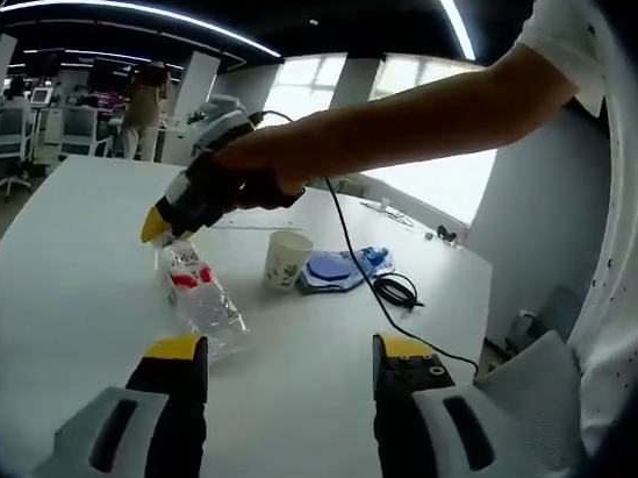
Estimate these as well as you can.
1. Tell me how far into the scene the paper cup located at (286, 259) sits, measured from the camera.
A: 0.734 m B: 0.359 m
B
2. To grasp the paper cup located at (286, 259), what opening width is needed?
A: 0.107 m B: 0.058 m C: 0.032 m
B
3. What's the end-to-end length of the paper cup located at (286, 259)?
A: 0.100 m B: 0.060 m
A
